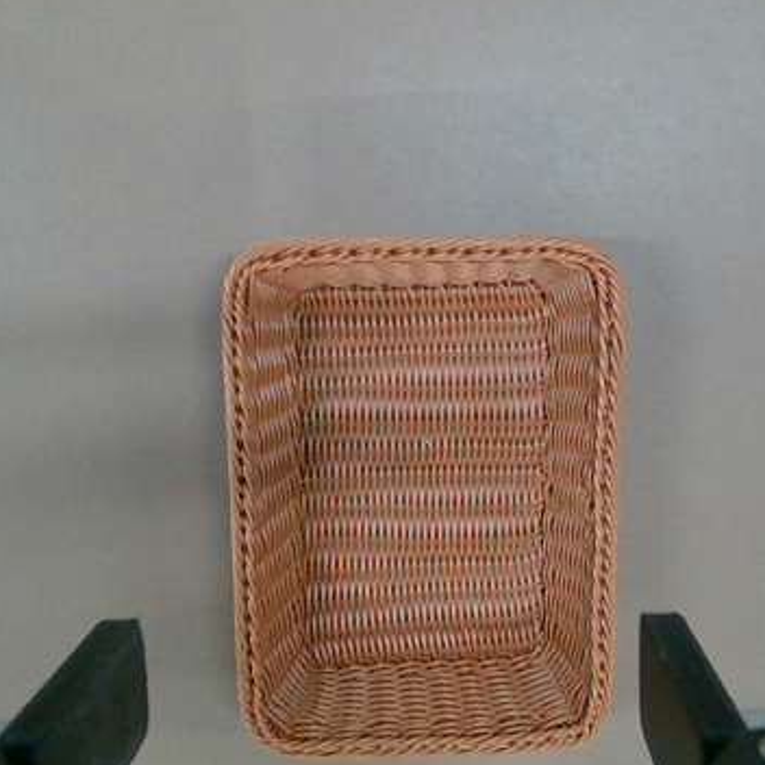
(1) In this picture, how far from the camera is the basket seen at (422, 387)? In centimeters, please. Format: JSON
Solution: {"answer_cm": 56.4}
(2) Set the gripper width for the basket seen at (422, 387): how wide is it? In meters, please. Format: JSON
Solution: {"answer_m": 0.236}
